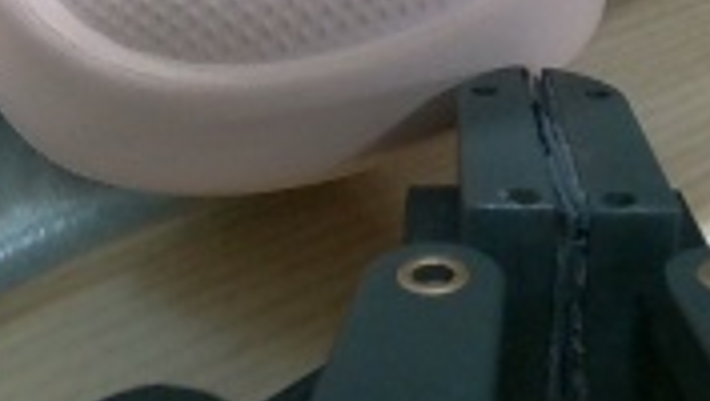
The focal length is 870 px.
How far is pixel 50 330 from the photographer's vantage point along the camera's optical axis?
0.405 feet

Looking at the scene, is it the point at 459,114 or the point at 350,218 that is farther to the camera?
the point at 350,218

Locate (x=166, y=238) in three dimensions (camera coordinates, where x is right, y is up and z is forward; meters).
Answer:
(-0.026, -0.005, 0.129)

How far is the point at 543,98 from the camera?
103 mm

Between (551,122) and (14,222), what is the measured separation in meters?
0.073

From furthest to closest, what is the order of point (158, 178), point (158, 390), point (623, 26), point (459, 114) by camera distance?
point (623, 26), point (158, 178), point (459, 114), point (158, 390)

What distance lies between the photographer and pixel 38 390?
120mm

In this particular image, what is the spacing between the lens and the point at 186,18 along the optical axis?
10.8 cm

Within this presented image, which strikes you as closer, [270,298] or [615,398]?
[615,398]

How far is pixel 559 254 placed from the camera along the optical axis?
3.18 inches

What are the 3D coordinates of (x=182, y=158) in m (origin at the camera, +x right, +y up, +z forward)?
(-0.021, 0.005, 0.114)

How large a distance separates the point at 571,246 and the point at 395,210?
51mm

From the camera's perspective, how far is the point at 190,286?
0.413ft

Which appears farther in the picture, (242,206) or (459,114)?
(242,206)

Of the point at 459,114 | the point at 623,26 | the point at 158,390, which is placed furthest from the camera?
the point at 623,26

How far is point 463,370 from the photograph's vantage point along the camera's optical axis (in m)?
0.064

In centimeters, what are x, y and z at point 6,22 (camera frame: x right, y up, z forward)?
(-4.3, 2.3, 11.5)

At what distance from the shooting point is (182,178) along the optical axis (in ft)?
0.382

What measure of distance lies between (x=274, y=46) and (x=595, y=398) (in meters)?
0.057

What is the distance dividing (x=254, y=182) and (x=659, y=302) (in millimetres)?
60

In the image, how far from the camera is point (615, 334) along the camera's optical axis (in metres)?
0.082

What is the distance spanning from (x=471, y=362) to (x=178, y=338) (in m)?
0.066
